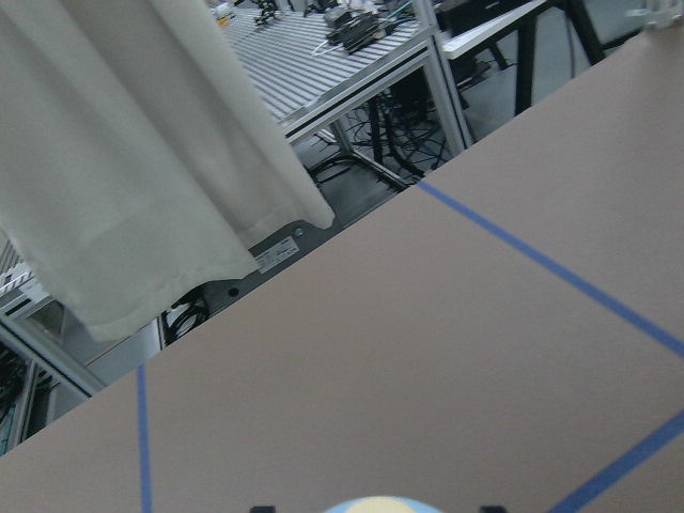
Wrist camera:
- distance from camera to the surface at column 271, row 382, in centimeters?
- Approximately 49.0 cm.
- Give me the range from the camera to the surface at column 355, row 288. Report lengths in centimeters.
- Roughly 53.9 cm from the viewpoint.
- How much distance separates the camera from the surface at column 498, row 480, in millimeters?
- It's 326 mm away.
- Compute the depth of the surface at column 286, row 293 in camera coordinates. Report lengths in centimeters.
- I'd say 58.5 cm.
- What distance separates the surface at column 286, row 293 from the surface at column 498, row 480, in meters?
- About 0.326 m apart.
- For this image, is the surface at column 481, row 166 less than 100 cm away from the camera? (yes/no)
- yes
